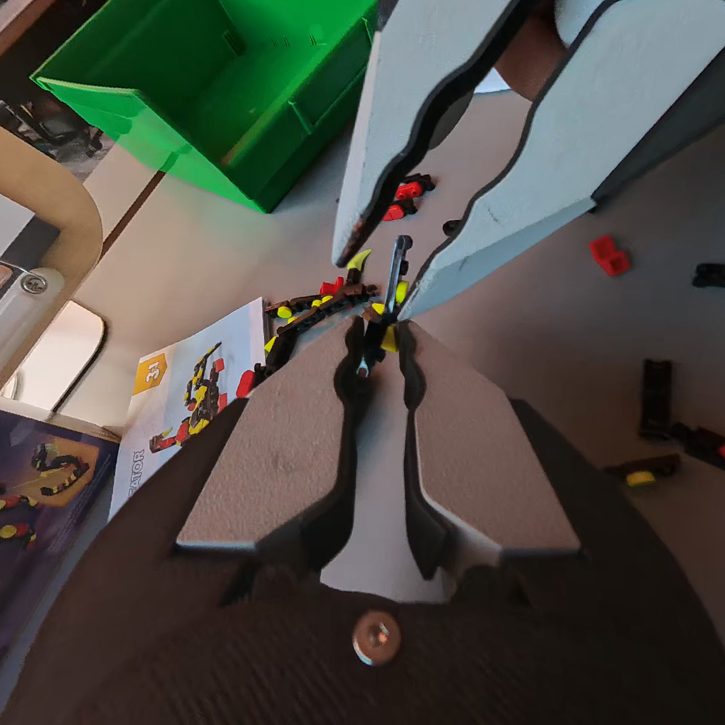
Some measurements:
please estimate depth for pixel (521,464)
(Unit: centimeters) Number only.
7.7

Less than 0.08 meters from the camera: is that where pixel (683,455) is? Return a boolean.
False

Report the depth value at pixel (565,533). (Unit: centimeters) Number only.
6.4

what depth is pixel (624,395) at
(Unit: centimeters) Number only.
14.1

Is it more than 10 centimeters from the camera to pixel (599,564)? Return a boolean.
False

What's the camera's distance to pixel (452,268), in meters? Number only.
0.114

